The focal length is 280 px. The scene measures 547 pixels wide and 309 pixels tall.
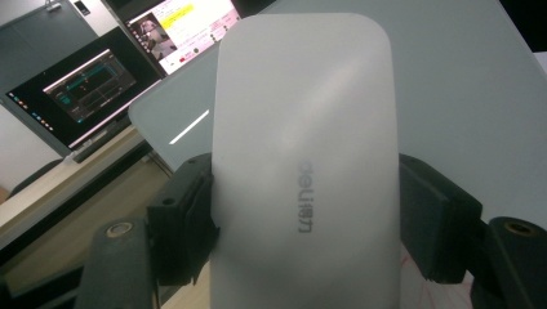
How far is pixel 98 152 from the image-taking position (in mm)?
1221

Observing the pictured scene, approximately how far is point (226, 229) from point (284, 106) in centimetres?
4.2

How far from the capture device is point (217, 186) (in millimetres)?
88

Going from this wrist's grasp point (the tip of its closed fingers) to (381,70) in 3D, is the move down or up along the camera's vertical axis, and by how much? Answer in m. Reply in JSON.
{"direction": "up", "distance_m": 0.035}

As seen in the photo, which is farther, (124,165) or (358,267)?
(124,165)

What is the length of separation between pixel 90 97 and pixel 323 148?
177.6 cm

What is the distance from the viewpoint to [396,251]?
0.086 m

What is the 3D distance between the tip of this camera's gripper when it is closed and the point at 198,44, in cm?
160.0

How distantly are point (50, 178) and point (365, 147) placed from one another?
5.246 ft

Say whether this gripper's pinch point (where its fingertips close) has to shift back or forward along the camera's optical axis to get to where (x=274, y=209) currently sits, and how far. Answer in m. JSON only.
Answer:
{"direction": "back", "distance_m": 0.030}

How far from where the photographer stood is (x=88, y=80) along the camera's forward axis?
1484mm

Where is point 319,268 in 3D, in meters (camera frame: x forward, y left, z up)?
(0.083, -0.014, -0.034)

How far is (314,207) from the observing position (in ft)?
0.275

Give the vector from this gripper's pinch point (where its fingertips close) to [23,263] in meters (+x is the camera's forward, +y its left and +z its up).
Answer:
(0.905, 0.924, -0.391)

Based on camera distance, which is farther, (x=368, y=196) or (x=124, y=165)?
(x=124, y=165)

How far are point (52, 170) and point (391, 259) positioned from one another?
1809mm

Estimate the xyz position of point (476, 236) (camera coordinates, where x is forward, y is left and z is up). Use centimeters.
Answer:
(6.6, -4.8, -1.9)

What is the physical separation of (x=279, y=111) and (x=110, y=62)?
5.745ft

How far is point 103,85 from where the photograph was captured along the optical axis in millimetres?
1526

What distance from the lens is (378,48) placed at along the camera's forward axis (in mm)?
92

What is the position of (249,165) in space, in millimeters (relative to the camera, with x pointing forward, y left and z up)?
(86, 7, -3)

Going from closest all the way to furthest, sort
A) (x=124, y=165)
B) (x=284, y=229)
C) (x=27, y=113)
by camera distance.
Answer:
(x=284, y=229)
(x=124, y=165)
(x=27, y=113)

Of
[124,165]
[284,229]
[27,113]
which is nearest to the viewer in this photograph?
[284,229]

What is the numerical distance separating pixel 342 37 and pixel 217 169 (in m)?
0.060

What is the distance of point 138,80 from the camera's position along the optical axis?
160.6 centimetres

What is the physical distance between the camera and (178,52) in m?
1.496
